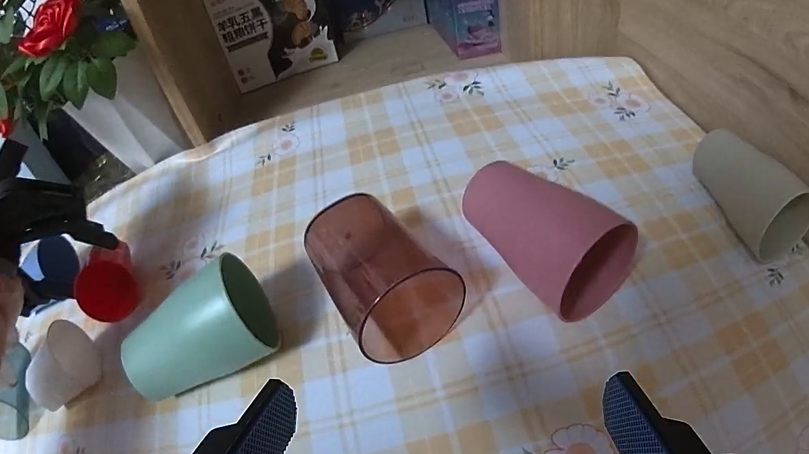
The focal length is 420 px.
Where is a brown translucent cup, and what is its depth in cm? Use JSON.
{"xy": [389, 314], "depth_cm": 25.6}
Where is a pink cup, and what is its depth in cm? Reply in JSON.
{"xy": [566, 247], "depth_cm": 21.9}
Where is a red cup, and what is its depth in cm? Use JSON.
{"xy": [107, 286], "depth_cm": 29.9}
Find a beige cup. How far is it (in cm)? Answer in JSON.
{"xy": [762, 197], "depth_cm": 23.5}
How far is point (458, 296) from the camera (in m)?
0.253
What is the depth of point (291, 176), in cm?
39.0
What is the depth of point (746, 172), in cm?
25.2
